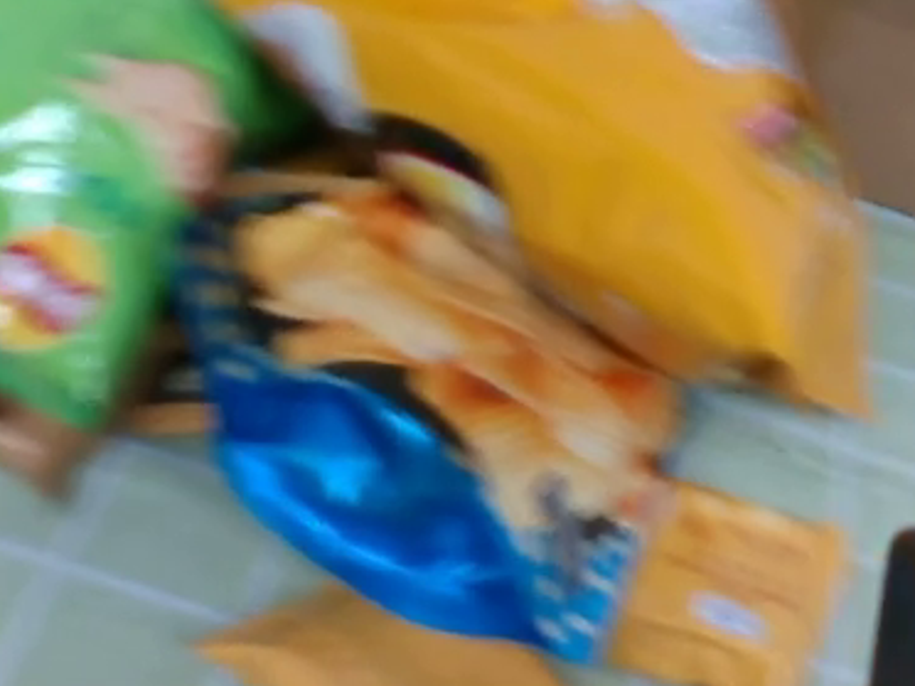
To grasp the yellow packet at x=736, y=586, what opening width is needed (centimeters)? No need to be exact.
5 centimeters
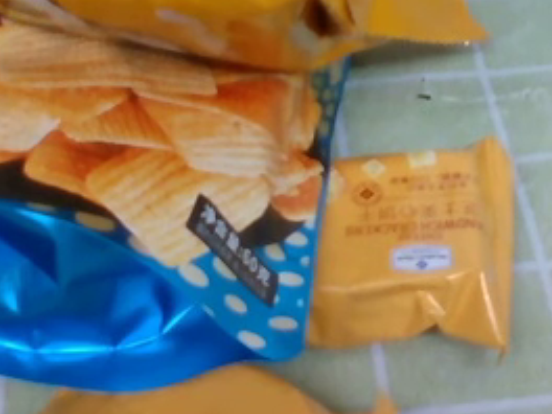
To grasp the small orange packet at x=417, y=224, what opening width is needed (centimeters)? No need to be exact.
5 centimeters
